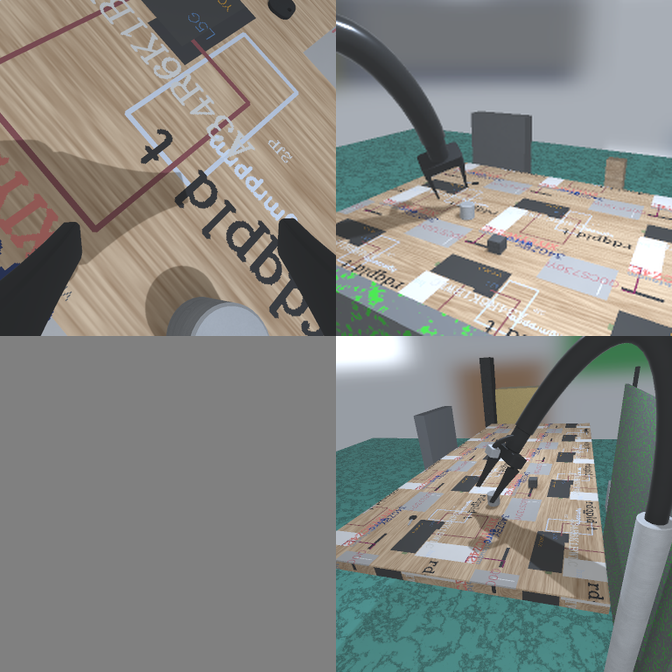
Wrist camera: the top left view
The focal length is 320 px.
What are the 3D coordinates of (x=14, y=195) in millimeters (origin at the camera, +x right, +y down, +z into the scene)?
(-78, 14, 168)

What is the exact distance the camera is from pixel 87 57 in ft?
0.664

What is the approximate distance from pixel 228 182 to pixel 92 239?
88 millimetres

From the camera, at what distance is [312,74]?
0.248 metres

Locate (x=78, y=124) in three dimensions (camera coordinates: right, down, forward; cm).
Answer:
(-5.1, -2.5, 18.8)

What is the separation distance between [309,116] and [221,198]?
3.88 inches

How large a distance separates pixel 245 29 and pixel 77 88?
0.444 feet

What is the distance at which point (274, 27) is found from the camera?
25.3 cm

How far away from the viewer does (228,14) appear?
0.800 feet

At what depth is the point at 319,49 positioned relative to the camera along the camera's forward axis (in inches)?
10.18

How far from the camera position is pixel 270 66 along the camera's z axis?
9.44 inches

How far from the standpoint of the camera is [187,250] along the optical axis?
0.183 meters

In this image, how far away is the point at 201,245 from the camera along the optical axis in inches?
7.30

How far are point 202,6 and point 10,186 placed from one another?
0.595 ft

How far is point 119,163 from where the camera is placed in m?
0.187

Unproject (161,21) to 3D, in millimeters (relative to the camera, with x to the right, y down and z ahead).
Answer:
(-5, -102, 226)
